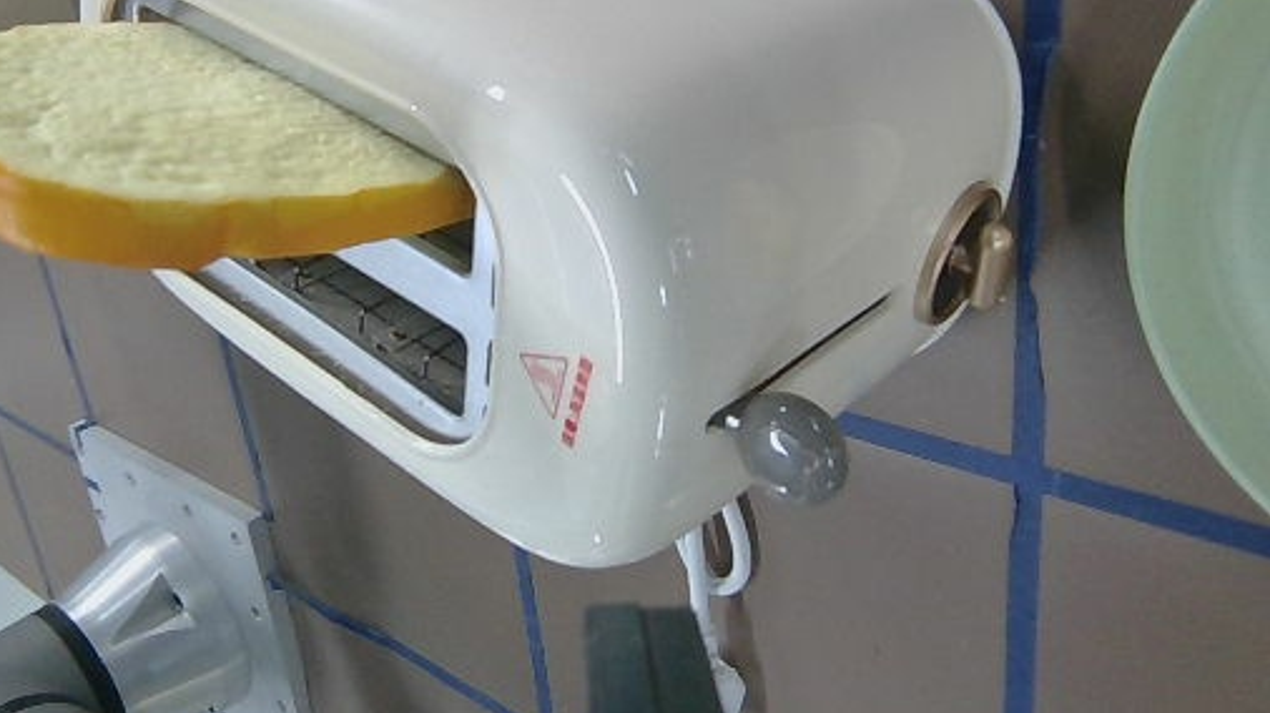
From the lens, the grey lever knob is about 9.0 inches away.
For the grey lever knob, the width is 1.0 inches.
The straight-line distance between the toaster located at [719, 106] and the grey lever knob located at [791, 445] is 2.7 inches.
